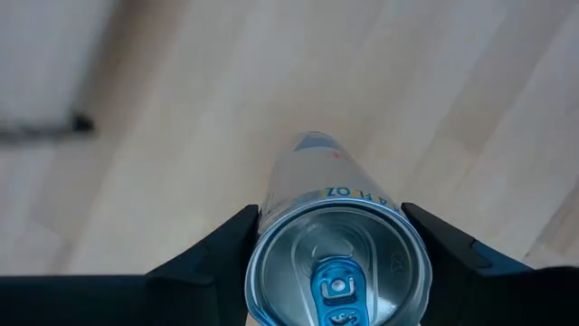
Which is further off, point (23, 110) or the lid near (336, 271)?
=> point (23, 110)
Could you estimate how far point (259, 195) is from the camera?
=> 25.9 cm
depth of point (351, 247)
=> 8.3 cm
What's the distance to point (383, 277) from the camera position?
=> 8.4 cm
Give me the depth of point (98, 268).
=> 26.6 cm
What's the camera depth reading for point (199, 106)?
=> 24.5 cm
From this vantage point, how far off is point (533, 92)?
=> 25.2 cm
